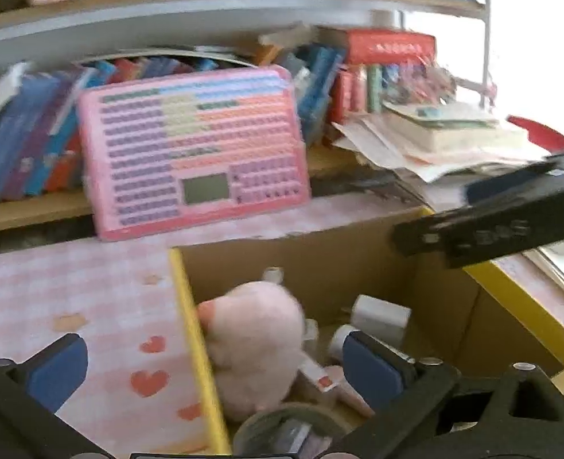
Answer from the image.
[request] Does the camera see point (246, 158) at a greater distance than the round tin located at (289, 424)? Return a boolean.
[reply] True
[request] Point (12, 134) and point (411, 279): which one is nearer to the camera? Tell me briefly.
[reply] That would be point (411, 279).
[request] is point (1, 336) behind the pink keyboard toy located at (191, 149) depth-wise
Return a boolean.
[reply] False
